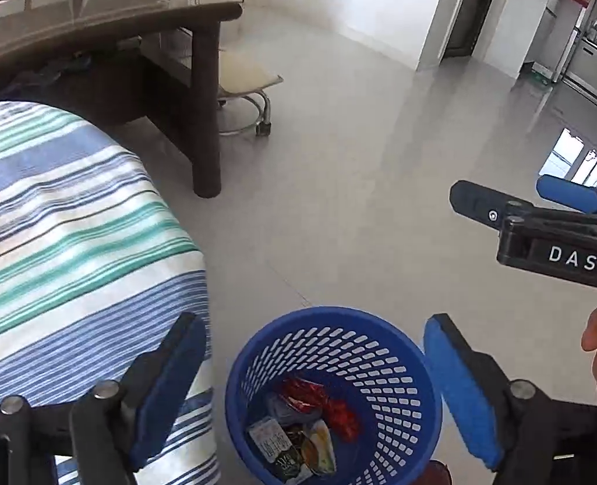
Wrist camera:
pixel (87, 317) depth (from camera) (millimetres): 170
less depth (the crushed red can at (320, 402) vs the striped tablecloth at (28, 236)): striped tablecloth
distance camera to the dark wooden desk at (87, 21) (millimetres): 422
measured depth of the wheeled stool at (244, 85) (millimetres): 895
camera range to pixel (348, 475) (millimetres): 480
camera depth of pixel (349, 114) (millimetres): 1334
